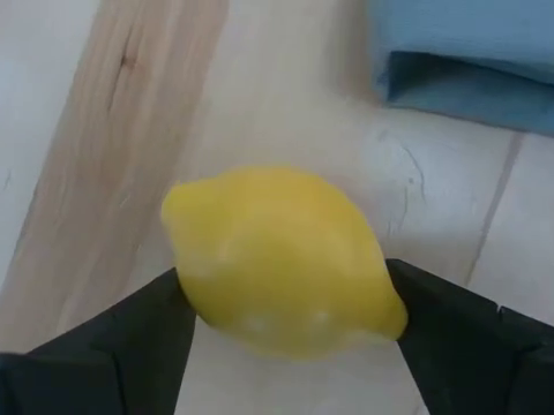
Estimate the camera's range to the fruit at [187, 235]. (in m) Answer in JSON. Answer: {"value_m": 0.086}
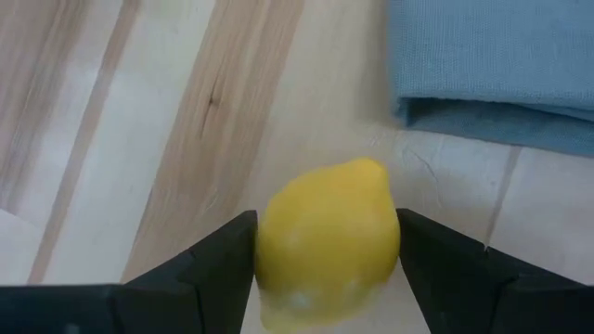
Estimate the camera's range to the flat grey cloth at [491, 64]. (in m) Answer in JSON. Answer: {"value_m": 0.085}
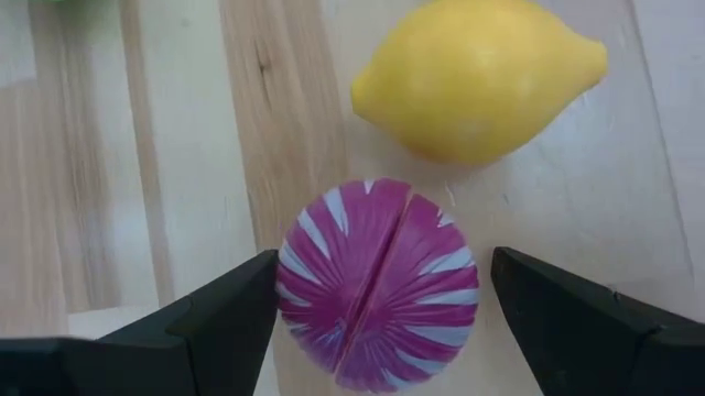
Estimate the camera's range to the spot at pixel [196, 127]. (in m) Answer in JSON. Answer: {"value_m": 0.135}
